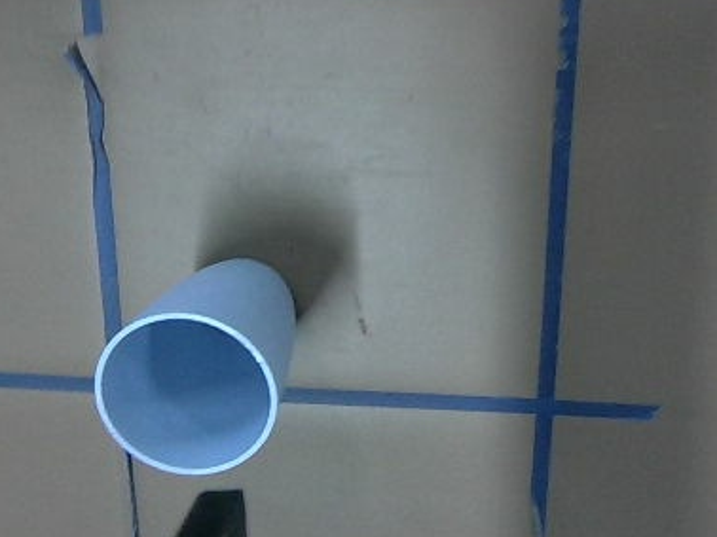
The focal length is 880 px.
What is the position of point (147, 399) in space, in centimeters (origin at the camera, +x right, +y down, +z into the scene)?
(-10.0, 6.2, 43.7)

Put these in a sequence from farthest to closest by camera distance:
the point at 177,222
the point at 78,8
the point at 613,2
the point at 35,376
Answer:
the point at 35,376 > the point at 177,222 > the point at 78,8 > the point at 613,2

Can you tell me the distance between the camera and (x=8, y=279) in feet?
1.662

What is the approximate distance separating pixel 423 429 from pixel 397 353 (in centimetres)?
4.9

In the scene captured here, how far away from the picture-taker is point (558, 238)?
0.462 meters

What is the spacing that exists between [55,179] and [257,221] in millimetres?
109

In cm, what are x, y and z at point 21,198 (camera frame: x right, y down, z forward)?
(-18.0, -3.8, 48.9)

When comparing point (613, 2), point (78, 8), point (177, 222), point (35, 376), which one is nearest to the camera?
point (613, 2)

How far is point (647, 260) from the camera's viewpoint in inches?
18.11

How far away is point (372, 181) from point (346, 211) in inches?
0.88

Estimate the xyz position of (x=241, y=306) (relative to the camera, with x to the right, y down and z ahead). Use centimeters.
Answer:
(-5.4, 1.7, 42.2)

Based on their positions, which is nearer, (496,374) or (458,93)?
(458,93)

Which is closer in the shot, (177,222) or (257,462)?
(177,222)

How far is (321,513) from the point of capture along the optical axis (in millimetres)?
538

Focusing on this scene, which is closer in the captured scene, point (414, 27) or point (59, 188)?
point (414, 27)

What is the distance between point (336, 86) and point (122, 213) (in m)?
0.136

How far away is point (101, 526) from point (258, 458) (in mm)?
109

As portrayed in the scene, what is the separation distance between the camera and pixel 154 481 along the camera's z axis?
54.3 cm

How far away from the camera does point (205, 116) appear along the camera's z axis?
0.461 m

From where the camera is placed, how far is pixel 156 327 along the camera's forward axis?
0.451 metres

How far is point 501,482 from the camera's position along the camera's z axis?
517 millimetres

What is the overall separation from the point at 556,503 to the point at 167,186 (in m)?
0.285

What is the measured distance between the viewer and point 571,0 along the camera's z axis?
419mm
